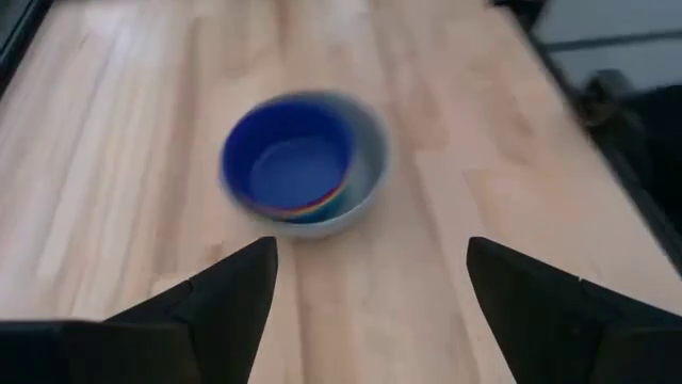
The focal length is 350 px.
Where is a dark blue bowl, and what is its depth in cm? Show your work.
Location: (288, 150)
Opposite edges: (225, 144), (347, 173)
Size in the image = sqrt((347 - 225)^2 + (173 - 144)^2) = 125 px
Actual size: about 11.5 cm
Distance = focal length * actual size / size in the image = 350 * 11.5 / 125 = 32.2 cm
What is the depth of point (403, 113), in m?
0.420
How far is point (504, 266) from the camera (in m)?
0.086
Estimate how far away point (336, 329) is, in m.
0.293
